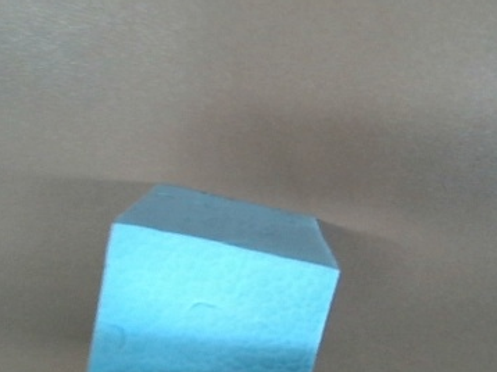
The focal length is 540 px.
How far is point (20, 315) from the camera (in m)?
0.21
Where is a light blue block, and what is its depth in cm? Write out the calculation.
Location: (220, 285)
Endpoints: (100, 298), (320, 342)
Apparent size = √((320 − 100)² + (342 − 298)²) = 224 px
Actual size ≈ 6.0 cm
Distance from the camera = focal length × actual size ÷ apparent size = 540 × 6.0 ÷ 224 = 14.5 cm
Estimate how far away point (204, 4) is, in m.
0.18
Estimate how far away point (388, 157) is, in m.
0.19
